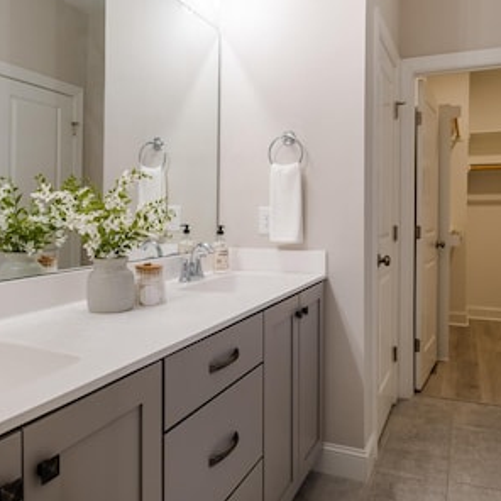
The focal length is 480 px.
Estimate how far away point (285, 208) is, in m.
2.145
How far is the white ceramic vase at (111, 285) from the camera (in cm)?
140.2
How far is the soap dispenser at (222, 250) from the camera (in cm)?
223.4
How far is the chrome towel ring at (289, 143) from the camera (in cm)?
220.6
